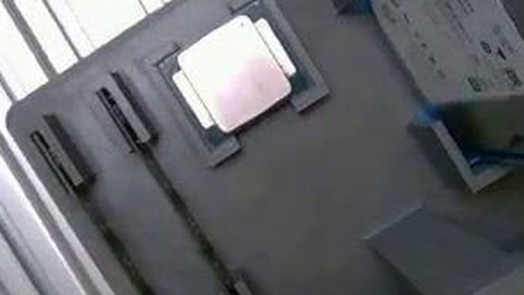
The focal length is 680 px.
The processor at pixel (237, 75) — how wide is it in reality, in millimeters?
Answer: About 45 millimeters.
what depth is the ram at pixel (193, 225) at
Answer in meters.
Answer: About 0.321 meters.
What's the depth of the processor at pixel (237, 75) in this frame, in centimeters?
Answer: About 30.2 centimeters.
